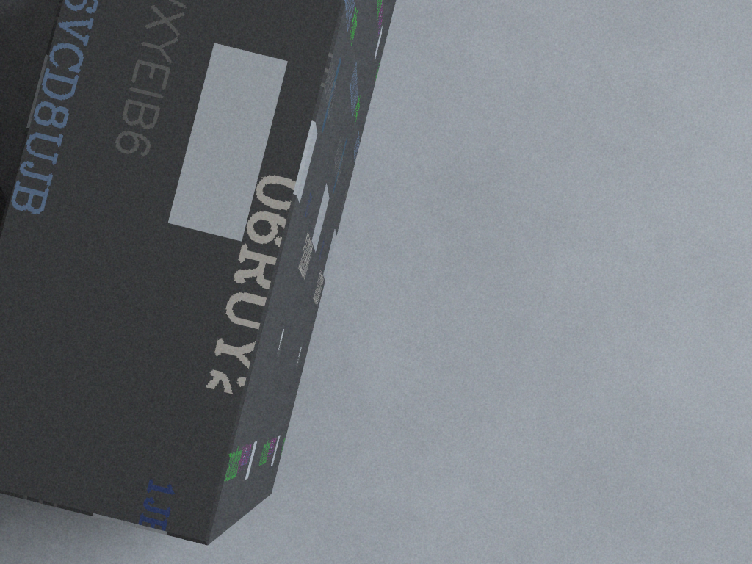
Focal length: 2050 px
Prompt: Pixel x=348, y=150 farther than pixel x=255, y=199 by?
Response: 21.2 cm

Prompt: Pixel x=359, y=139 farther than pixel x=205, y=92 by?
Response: 28.0 cm

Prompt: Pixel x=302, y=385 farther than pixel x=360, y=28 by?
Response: 19.7 cm

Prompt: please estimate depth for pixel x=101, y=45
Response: 45.2 cm

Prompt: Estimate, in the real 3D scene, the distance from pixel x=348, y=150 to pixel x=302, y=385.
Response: 11.3 cm

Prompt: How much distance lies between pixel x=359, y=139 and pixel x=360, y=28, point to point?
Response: 18.9 cm

